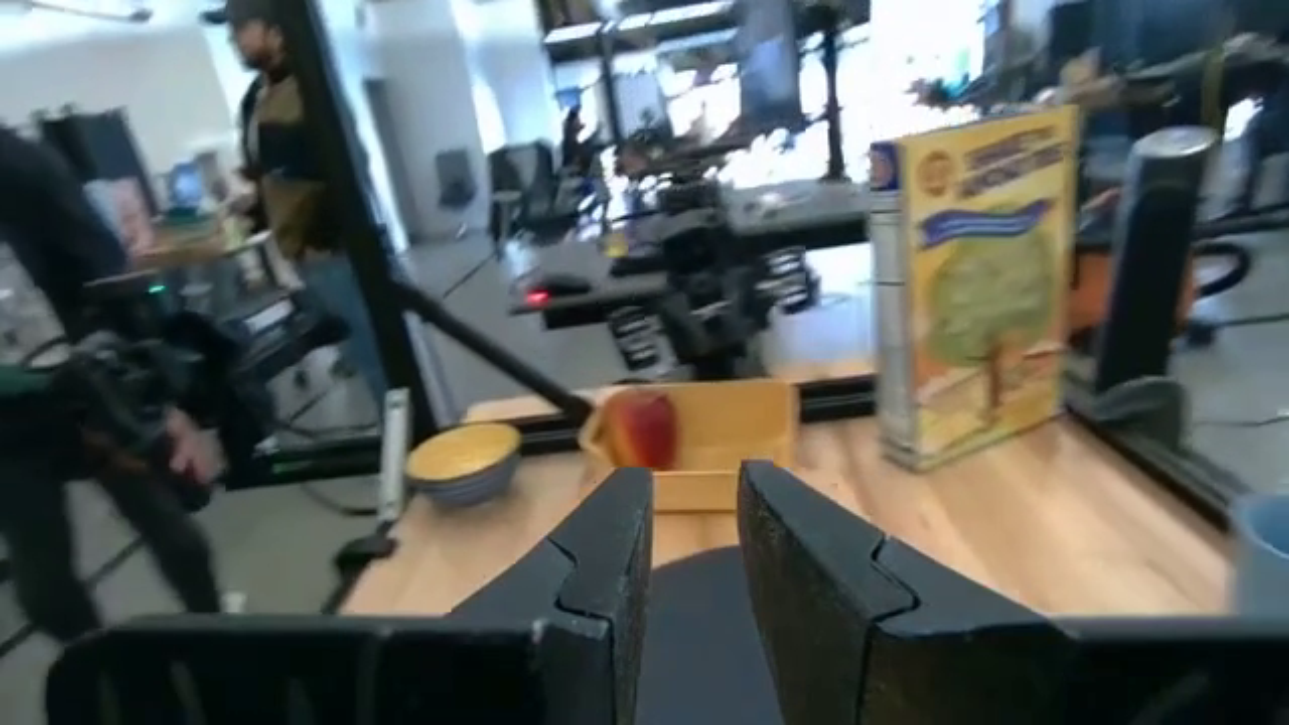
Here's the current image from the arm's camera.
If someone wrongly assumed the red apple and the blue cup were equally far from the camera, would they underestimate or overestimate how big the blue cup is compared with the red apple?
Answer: overestimate
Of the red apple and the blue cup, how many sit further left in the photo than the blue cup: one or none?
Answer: one
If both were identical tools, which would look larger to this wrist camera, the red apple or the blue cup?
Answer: the blue cup
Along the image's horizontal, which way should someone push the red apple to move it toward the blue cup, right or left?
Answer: right
